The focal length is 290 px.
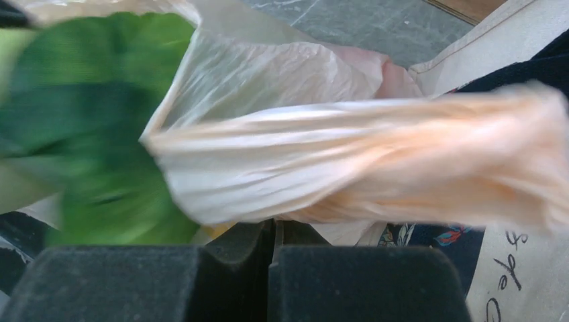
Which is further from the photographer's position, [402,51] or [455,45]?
[402,51]

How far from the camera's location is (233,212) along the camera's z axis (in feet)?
0.32

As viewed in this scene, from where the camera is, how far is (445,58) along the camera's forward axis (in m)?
0.29

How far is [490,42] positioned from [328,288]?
0.894ft

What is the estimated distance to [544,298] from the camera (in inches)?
4.88

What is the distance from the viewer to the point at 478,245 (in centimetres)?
18.4

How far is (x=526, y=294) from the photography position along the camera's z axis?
0.14 metres

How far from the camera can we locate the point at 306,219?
0.329ft

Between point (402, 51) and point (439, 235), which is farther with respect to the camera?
point (402, 51)

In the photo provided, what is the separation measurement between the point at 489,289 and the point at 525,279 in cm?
2.9

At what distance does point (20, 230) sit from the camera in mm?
386

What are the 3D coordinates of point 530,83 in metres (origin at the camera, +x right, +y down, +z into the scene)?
(0.127, -0.040, 0.152)

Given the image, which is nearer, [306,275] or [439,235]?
[306,275]

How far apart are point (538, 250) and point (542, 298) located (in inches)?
1.07

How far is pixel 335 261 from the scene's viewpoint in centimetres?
3.2

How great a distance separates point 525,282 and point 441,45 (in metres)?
0.31

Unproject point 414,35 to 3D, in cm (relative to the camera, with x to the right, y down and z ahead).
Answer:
(15.7, -15.7, 36.4)

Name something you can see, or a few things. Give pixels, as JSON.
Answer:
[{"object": "bag", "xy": [349, 154]}]
